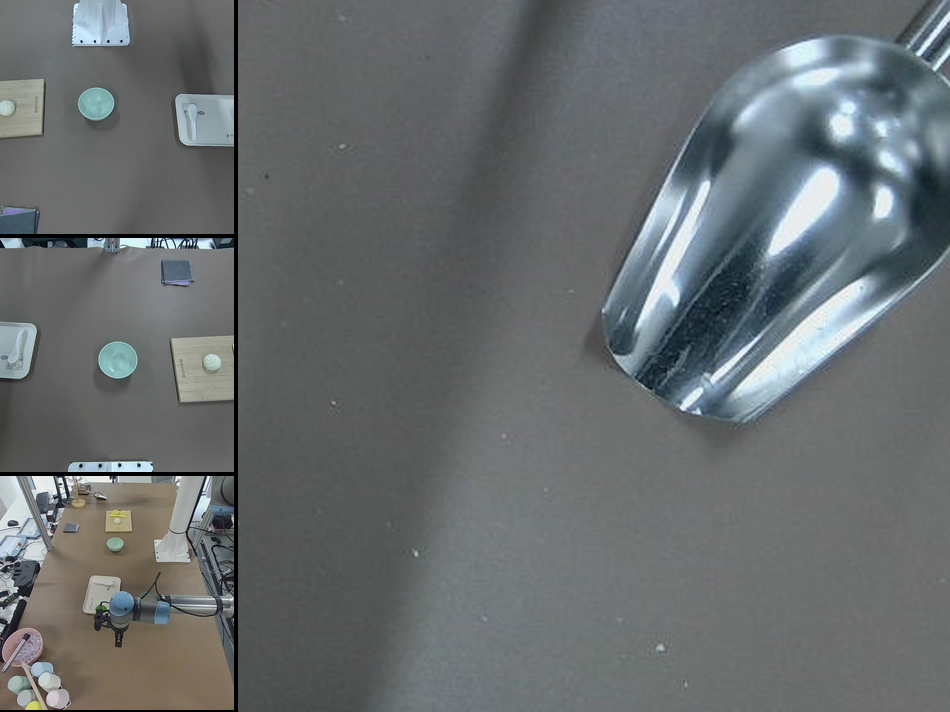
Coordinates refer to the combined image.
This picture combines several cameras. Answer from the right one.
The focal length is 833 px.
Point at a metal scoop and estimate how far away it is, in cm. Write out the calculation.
Location: (797, 227)
Endpoints: (775, 51), (947, 251)
Size in pixels = √((947 - 775)² + (251 - 51)²) = 264 px
Real size ≈ 9.3 cm
Depth = focal length · real size / size in pixels = 833 · 9.3 / 264 = 29.3 cm
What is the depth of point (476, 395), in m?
0.333
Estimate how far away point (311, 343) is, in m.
0.336
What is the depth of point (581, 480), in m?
0.331
